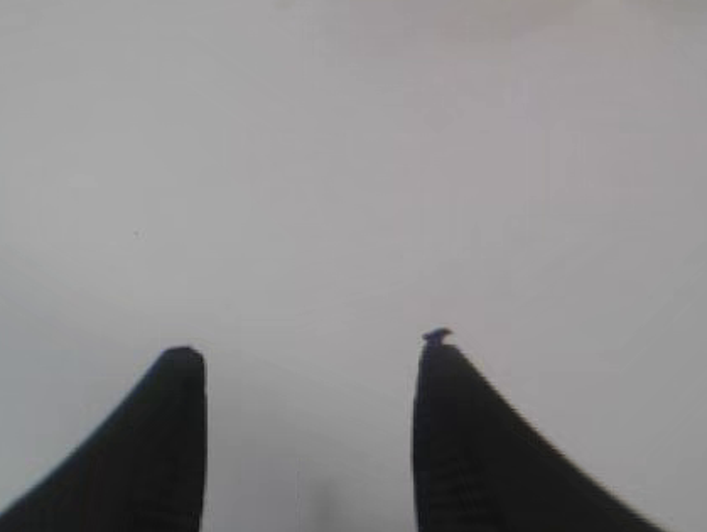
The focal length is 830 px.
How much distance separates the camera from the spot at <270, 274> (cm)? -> ~33.0cm
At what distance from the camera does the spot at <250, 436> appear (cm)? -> ~32.4cm
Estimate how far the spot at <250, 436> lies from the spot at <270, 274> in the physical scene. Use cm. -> ~6.2cm
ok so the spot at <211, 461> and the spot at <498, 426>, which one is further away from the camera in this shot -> the spot at <211, 461>
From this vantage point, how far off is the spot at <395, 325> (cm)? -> ~33.6cm
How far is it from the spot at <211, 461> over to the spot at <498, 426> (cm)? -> ~24.0cm
